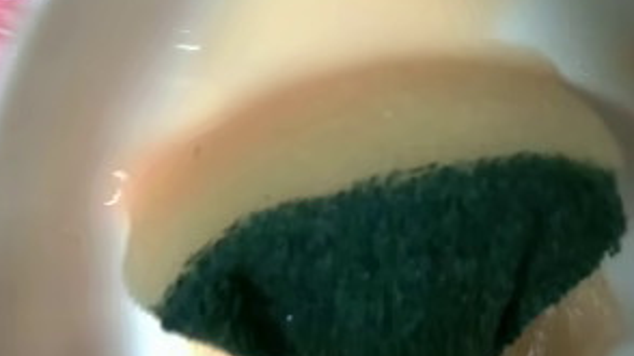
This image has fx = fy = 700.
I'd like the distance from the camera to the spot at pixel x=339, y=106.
8.5 cm

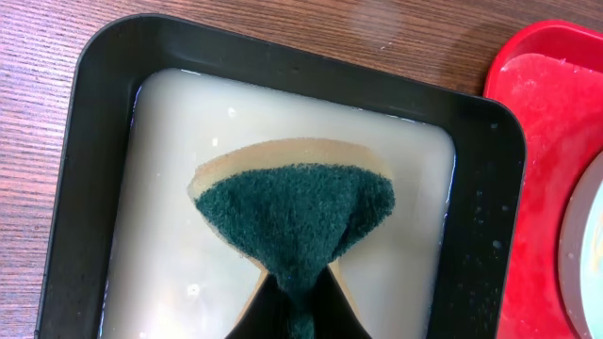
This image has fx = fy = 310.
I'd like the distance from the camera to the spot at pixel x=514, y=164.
14.3 cm

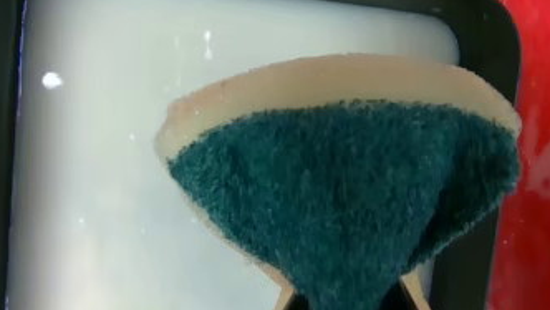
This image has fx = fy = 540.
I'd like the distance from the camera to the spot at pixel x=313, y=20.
21.4 cm

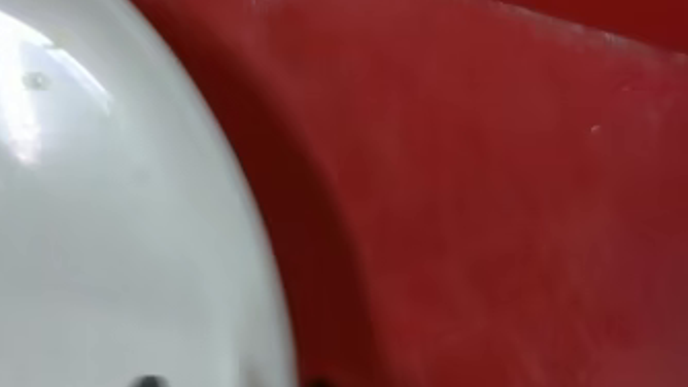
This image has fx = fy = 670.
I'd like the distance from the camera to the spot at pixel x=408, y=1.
11.2 cm

